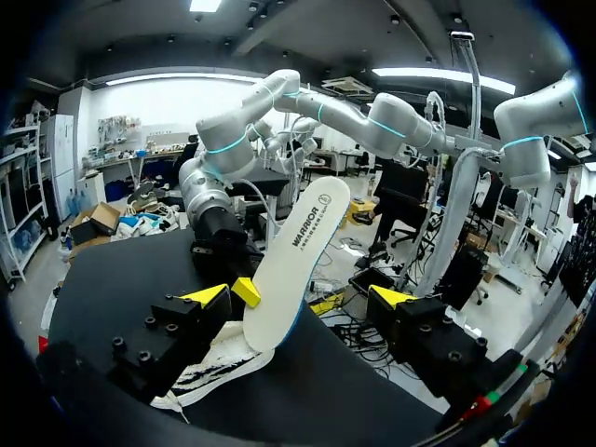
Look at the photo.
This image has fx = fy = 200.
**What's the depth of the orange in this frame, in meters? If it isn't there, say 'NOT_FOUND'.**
NOT_FOUND

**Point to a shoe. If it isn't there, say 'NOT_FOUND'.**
(x=214, y=367)

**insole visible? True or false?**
True

